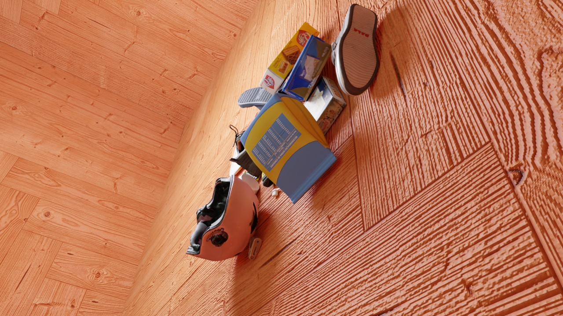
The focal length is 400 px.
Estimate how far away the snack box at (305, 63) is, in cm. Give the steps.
Opposite edges: (323, 40), (291, 96)
Real size parallel to the image plane ≈ 17.6 cm
Size in pixels = √((323 - 291)² + (96 - 40)²) = 64 px
Distance from the camera = focal length × real size / size in pixels = 400 × 17.6 / 64 = 110.0 cm
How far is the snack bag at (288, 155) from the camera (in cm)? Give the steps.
Opposite edges: (259, 112), (321, 175)
Real size parallel to the image plane ≈ 20.3 cm
Size in pixels = √((321 - 259)² + (175 - 112)²) = 88 px
Distance from the camera = focal length × real size / size in pixels = 400 × 20.3 / 88 = 92.3 cm
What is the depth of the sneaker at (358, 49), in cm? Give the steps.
Opposite edges: (355, 4), (355, 95)
Real size parallel to the image plane ≈ 21.3 cm
Size in pixels = 95 - 4 = 91 px
Distance from the camera = focal length × real size / size in pixels = 400 × 21.3 / 91 = 93.6 cm
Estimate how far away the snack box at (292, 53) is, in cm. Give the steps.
Opposite edges: (311, 26), (265, 89)
Real size parallel to the image plane ≈ 24.7 cm
Size in pixels = √((311 - 265)² + (89 - 26)²) = 78 px
Distance from the camera = focal length × real size / size in pixels = 400 × 24.7 / 78 = 126.7 cm
